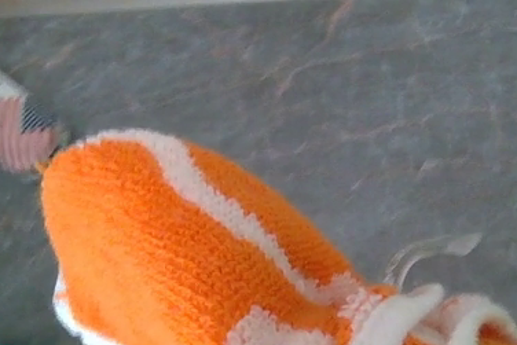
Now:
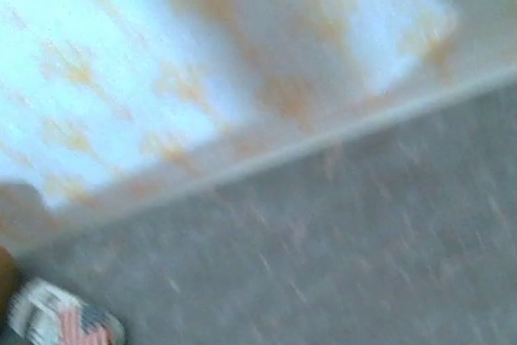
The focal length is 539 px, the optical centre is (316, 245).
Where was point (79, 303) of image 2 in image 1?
[20, 95]
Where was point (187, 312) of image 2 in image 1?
hidden
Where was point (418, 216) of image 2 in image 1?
[413, 102]
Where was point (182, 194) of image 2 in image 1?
[160, 5]
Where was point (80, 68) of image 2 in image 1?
out of view
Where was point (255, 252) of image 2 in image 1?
[230, 92]
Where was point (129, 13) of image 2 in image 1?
out of view
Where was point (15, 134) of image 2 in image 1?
out of view
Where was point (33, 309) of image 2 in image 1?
out of view
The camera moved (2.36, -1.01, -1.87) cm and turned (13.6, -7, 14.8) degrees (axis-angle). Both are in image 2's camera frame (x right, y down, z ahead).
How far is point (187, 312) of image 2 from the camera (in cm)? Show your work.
In image 1: hidden, so can't triangulate
Estimated depth ≈ 49.7 cm
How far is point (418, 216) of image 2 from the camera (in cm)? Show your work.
In image 1: (413, 102)
Lens distortion: small
Corrected for the turn = (413, 102) rotated by (-13.6, 7, -14.8) degrees = (454, 202)
Shift in x = 454 - 418 = 36 px
Pixels from centre = 454 - 316 = 138 px
Depth = (focal length * move right - pixels from centre * move ahead) / shift = (539 * 2.36 - 138 * (-1.87)) / 36 = (1272.04 - (-258.06)) / 36 = 1530.1 / 36 = 42.5 cm
